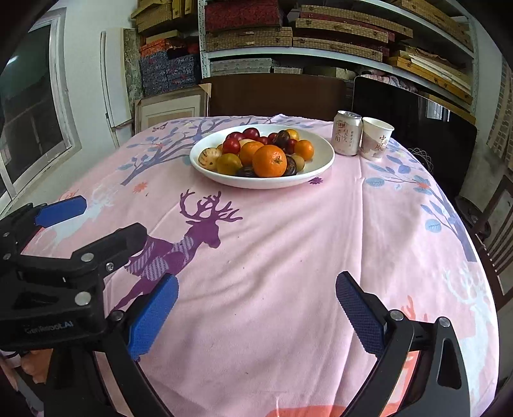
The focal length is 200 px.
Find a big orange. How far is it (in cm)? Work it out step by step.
Pixel: (269, 161)
Edges: (252, 161), (286, 161)
Size in pixels = 286 − 252 = 34 px
Actual size ≈ 4.2 cm
Distance = focal length × actual size ÷ size in pixels = 200 × 4.2 ÷ 34 = 24.7 cm
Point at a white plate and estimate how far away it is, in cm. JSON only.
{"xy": [321, 148], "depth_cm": 34.4}
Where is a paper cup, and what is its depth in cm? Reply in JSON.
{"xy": [376, 133], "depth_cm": 31.6}
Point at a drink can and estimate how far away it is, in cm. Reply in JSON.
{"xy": [348, 125], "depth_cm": 33.4}
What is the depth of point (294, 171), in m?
0.265
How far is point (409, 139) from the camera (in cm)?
82.2
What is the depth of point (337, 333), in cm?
13.5
